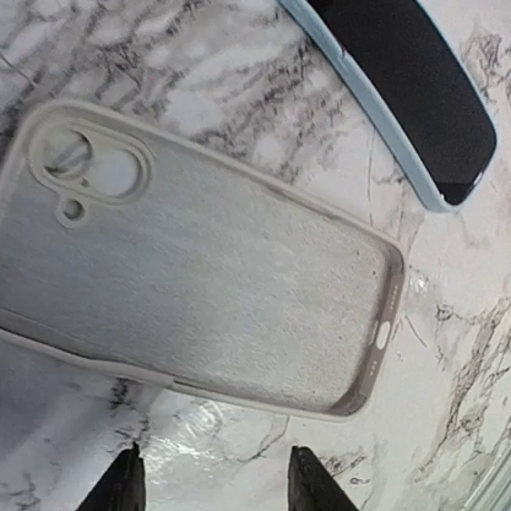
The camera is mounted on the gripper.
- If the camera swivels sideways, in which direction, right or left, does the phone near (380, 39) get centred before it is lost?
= right
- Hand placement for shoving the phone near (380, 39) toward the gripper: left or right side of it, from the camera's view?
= right
